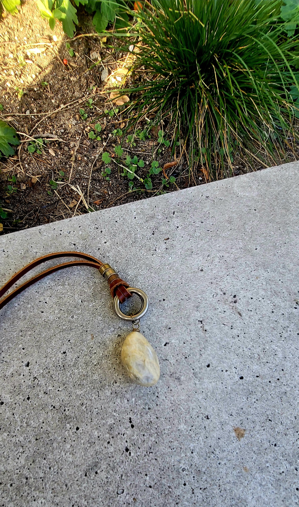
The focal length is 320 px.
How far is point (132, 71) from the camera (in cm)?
30.0
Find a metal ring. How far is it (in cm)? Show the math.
Position in the image: (139, 313)
Endpoints: (116, 314), (147, 297)
Size in the image = √((147 − 116)² + (314 − 297)²) = 35 px
Real size ≈ 2.5 cm
Distance = focal length × real size ÷ size in the image = 320 × 2.5 ÷ 35 = 22.9 cm
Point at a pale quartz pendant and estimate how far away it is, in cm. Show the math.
Position in the image: (140, 359)
Endpoints: (130, 332), (150, 385)
Size in the image = √((150 − 130)² + (385 − 332)²) = 57 px
Real size ≈ 3.6 cm
Distance = focal length × real size ÷ size in the image = 320 × 3.6 ÷ 57 = 20.2 cm
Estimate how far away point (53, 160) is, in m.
0.293
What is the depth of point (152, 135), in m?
0.296
